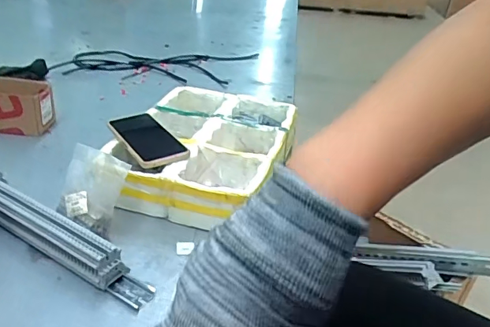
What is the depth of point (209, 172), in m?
0.746
